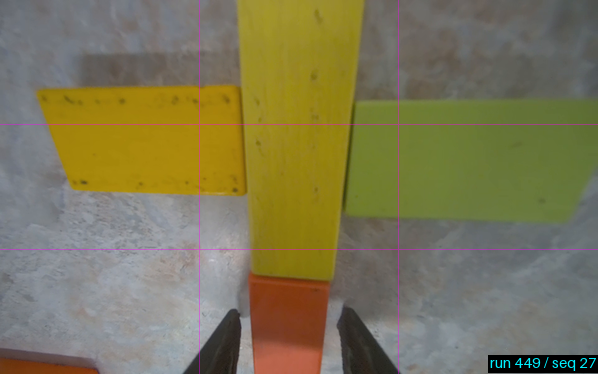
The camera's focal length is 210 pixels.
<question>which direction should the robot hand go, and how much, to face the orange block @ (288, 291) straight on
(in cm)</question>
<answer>left: 0.1 / up: 2.9</answer>
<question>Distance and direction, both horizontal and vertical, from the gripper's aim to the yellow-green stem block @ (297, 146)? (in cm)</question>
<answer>right: 0.2 / up: 7.3</answer>
